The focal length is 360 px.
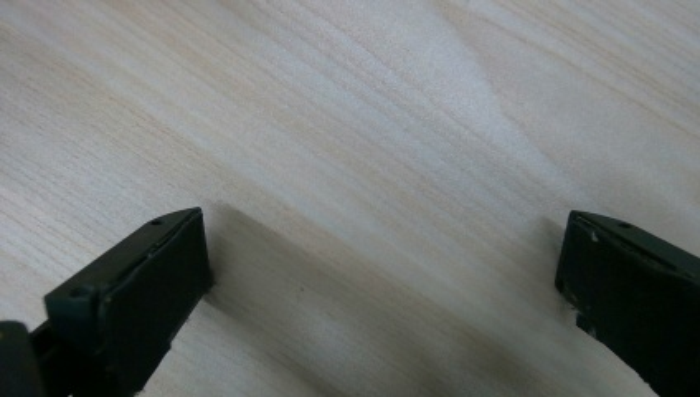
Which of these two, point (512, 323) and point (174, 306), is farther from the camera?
point (512, 323)

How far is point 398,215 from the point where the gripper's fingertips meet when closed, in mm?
16

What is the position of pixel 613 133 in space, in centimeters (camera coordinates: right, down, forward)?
(7.2, -1.8, 9.7)

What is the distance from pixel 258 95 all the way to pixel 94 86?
0.046 meters

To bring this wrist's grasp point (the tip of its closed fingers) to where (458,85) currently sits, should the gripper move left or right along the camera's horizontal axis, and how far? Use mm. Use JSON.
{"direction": "right", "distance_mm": 21}

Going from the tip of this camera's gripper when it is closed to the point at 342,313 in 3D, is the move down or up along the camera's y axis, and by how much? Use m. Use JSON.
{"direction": "down", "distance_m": 0.025}

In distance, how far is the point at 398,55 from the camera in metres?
0.098

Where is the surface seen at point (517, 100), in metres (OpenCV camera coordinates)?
(0.046, -0.027, 0.097)

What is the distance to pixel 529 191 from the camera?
9.7 cm

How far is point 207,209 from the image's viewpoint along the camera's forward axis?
9.8 centimetres

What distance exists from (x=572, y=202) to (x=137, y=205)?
0.389 feet

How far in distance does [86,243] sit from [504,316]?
0.380 feet

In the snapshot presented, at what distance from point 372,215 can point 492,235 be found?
3.3cm

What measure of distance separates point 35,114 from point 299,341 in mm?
97

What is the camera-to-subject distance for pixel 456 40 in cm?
9.8

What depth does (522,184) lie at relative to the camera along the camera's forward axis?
9.7cm

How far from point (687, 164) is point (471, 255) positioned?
2.48 inches

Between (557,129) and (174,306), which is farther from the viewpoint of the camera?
(557,129)

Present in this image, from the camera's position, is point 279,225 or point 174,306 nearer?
point 174,306

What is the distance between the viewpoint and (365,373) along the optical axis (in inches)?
3.78

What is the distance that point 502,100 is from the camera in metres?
0.098

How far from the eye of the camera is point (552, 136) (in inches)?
3.82

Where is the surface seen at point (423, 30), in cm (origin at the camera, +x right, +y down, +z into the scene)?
(2.0, -4.6, 9.8)

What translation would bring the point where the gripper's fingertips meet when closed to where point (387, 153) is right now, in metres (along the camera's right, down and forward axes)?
(0.001, -0.019, -0.015)

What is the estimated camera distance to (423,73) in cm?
9.8
